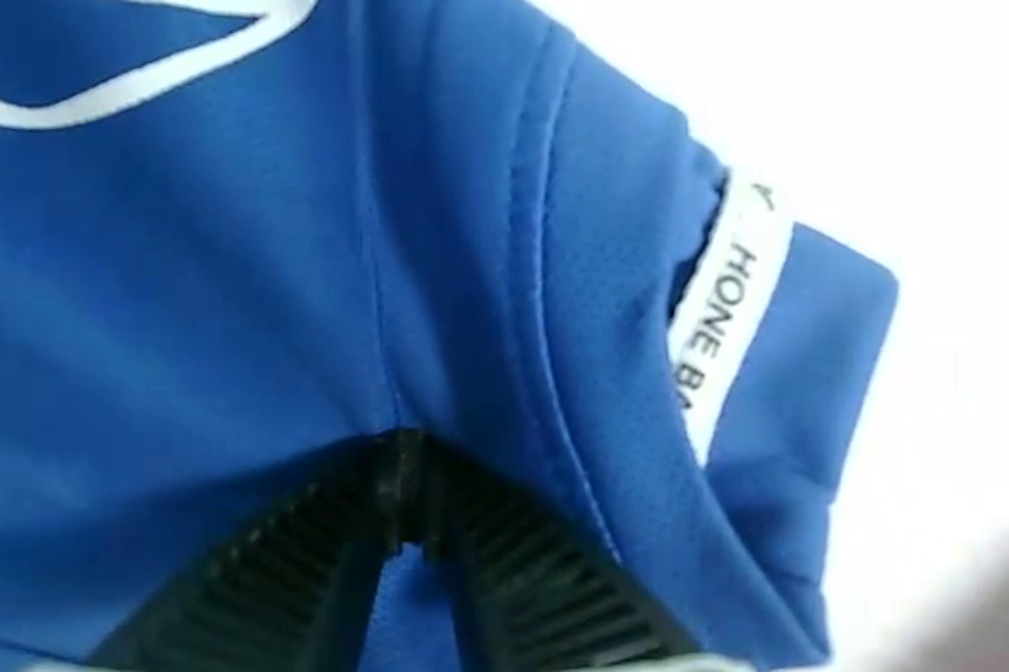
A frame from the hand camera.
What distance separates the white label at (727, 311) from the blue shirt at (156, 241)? 8.3 cm
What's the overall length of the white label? 3.3 cm
